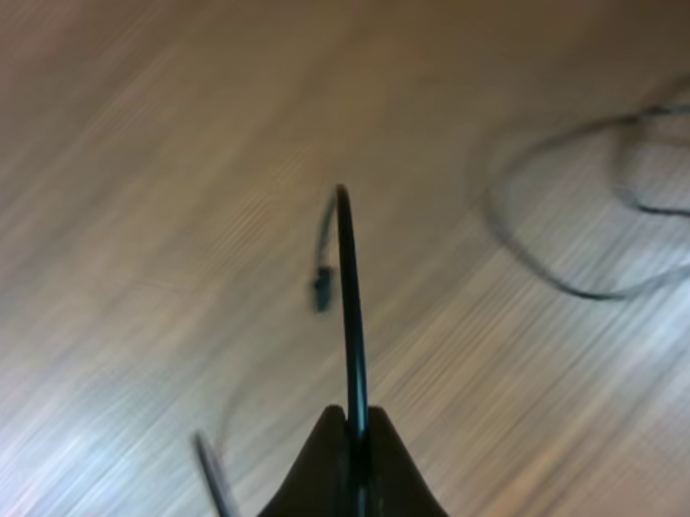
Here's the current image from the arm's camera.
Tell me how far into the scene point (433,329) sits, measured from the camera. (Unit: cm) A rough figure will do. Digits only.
31
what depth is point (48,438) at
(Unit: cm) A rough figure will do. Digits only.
32
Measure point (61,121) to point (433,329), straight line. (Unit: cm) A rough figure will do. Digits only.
28
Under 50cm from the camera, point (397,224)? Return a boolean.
true
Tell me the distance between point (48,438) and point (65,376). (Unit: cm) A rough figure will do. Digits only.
4
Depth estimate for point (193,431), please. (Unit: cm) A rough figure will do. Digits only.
31
